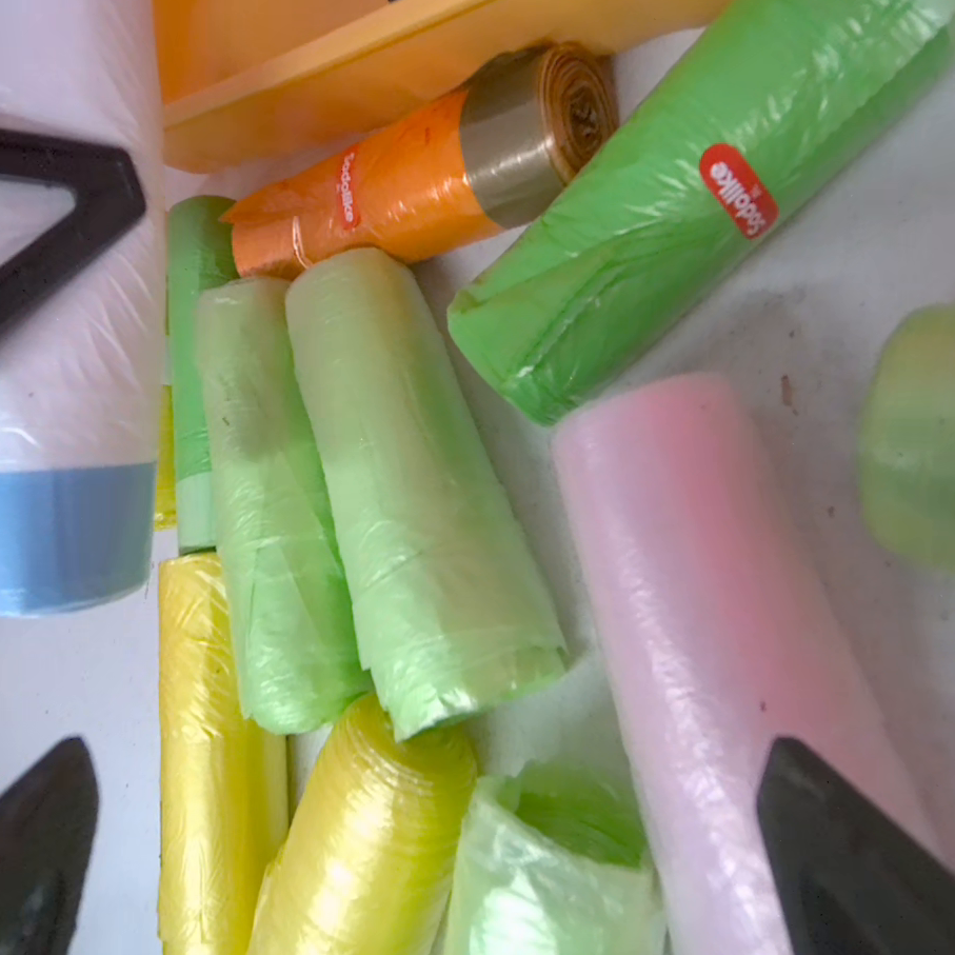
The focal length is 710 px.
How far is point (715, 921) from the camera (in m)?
0.131
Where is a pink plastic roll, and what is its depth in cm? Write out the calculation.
Position in the image: (723, 645)
Edges: (620, 721), (855, 664)
Apparent size = sqrt((855 - 620)^2 + (721 - 664)^2) = 242 px
Actual size ≈ 4.8 cm
Distance from the camera = focal length * actual size / apparent size = 710 * 4.8 / 242 = 14.1 cm
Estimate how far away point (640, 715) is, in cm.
15.0
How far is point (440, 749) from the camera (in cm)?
20.4
